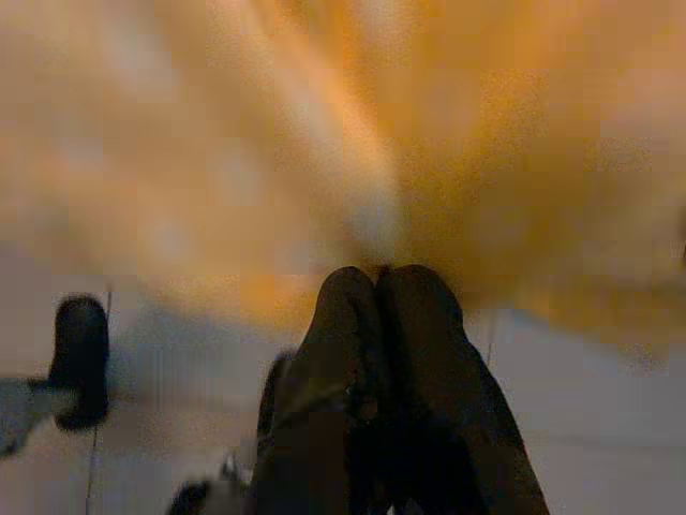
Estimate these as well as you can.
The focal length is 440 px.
1. Along the viewing direction, how far away is pixel column 376, row 250?
0.09 m from the camera.
2. What's the distance from my viewpoint to pixel column 80, row 385?
Maybe 0.57 m.
3. Tell me the distance from the viewpoint to pixel column 280, row 300.
Depth: 0.11 m.
4. Given pixel column 136, row 325 and pixel column 315, row 244, return the one farther from the camera.
Pixel column 136, row 325 is deeper.
5. please estimate depth for pixel column 224, row 393
0.60 m, roughly.
6. Need depth of pixel column 358, row 190 from the camera.
0.10 m.
